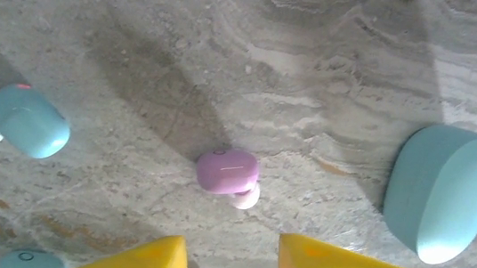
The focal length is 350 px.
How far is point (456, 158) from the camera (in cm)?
13.4
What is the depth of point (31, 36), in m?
0.10
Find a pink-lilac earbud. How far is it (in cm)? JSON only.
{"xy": [228, 172], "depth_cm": 12.1}
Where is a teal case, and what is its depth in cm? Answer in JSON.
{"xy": [448, 169], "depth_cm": 13.4}
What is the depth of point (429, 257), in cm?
14.8
